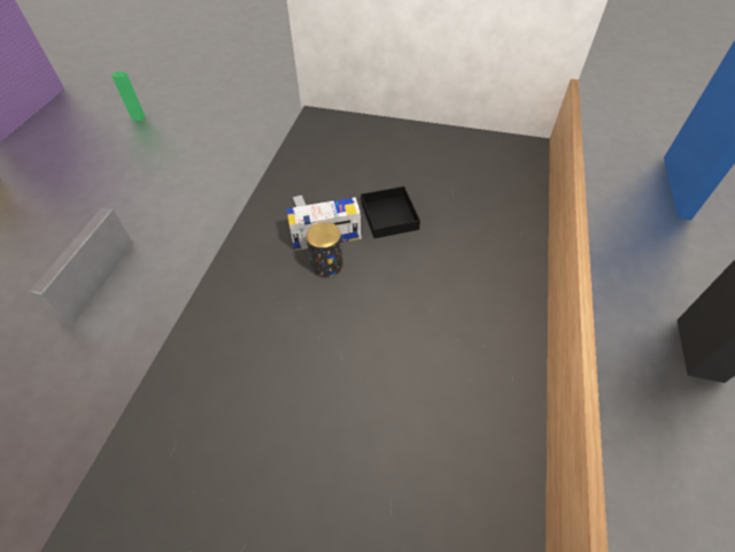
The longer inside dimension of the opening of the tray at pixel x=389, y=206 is 125 millimeters.
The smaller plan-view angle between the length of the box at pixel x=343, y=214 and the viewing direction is 77°.
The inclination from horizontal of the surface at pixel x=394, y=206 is 0°.
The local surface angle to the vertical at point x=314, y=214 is 88°.
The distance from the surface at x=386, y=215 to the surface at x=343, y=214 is 157 millimeters.
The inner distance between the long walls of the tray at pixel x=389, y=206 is 112 millimeters.
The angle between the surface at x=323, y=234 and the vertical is 90°.
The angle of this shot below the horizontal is 52°.
